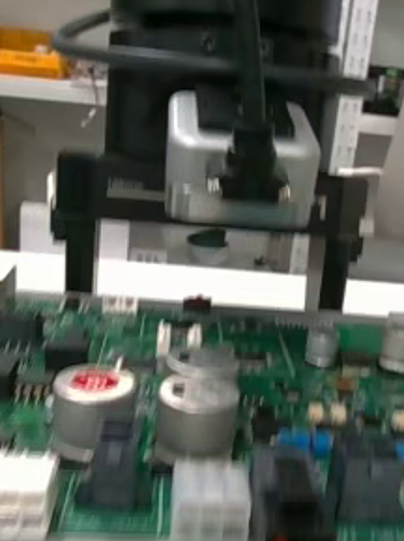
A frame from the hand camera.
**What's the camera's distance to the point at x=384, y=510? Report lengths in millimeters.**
140 mm

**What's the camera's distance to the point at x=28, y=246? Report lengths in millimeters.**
2638 mm

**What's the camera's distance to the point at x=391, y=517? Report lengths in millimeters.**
140 mm

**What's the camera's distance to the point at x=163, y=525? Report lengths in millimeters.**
136 mm

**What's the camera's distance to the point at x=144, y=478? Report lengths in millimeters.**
150 mm

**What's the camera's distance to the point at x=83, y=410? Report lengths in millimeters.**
157 mm

